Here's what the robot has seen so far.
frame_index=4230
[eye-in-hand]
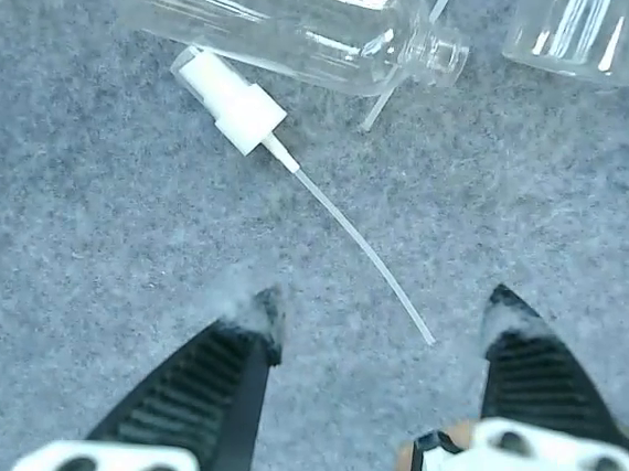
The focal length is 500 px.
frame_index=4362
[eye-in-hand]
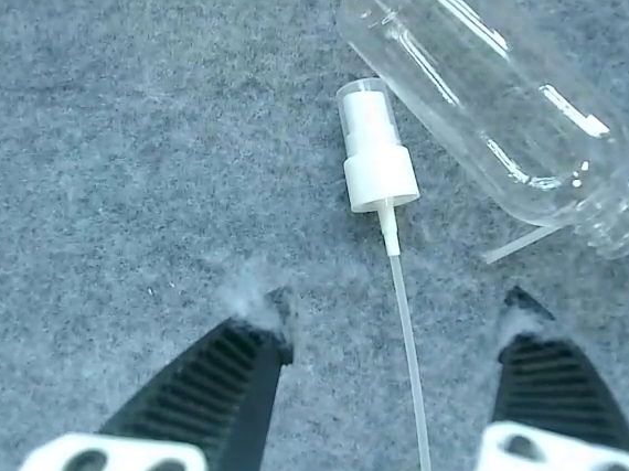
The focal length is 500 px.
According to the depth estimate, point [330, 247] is 17.7 centimetres from the camera.
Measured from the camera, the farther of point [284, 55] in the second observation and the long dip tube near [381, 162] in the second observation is point [284, 55] in the second observation.
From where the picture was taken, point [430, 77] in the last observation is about 17.8 centimetres away.
